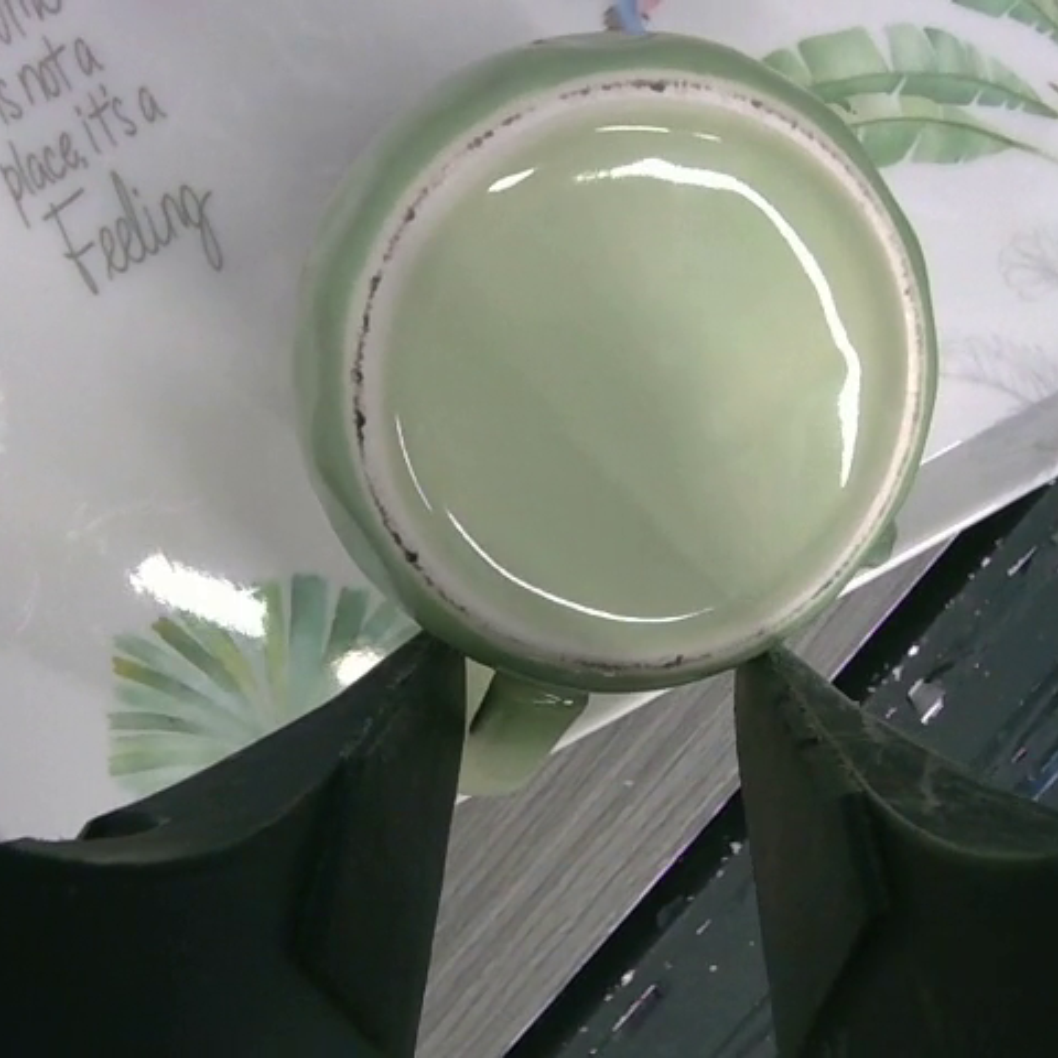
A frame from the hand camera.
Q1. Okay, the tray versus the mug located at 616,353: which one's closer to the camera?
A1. the mug

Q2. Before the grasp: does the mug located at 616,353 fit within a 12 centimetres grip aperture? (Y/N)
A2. Y

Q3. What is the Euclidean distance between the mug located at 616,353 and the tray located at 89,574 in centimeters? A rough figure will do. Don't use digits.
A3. thirteen centimetres

